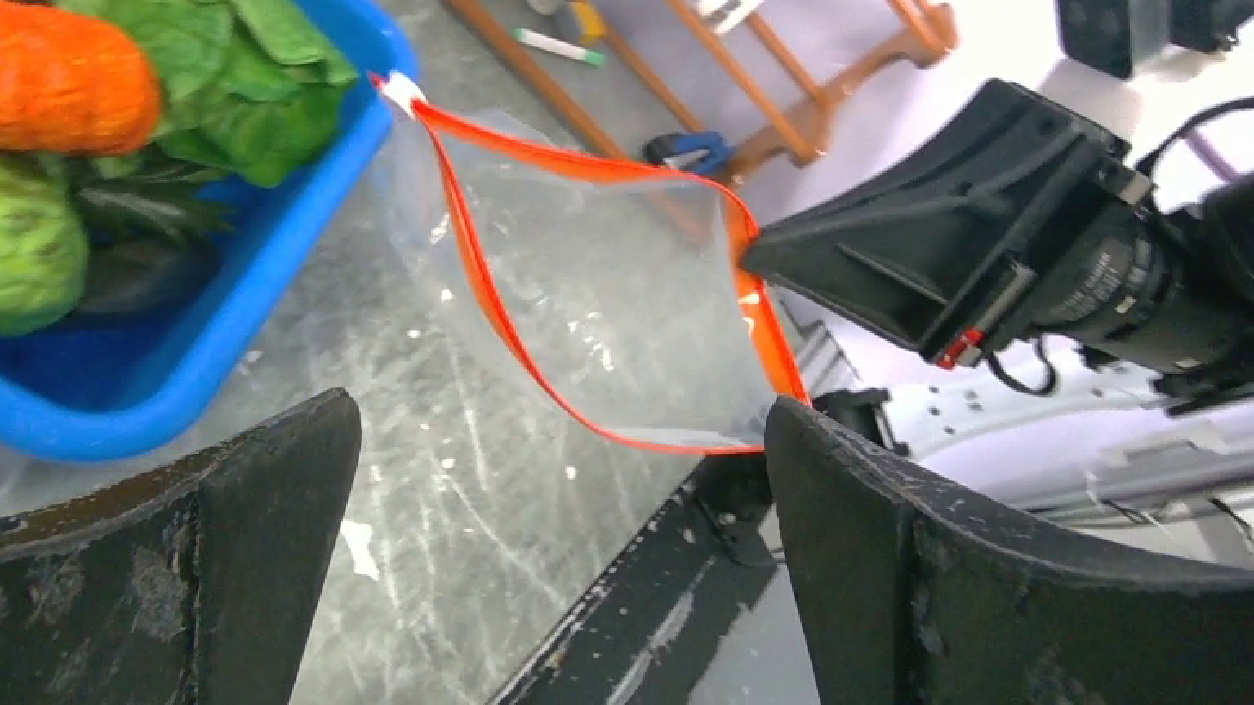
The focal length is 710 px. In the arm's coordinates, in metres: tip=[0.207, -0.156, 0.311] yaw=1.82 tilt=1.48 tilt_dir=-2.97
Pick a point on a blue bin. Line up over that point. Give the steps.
Blue bin: pixel (23, 402)
Going straight down, the gripper lands at: (188, 604)
Error right in the image: about -0.093 m
Error up in the image: about 0.035 m
Image right, in the arm's axes = (cos(yaw), sin(yaw)) = (cos(1.82), sin(1.82)) = (-0.247, 0.969)
Image up, in the arm's axes = (-sin(yaw), cos(yaw)) = (-0.969, -0.247)
Move = error right * image right + error up * image up = -0.093 * (-0.247, 0.969) + 0.035 * (-0.969, -0.247) = (-0.011, -0.099) m
New position = tip + move = (0.207, -0.156) + (-0.011, -0.099) = (0.196, -0.255) m
Length of the move = sqrt((-0.011)^2 + (-0.099)^2) = 0.100 m
Already lined up (within 0.02 m)? 0.100 >= 0.02, so no
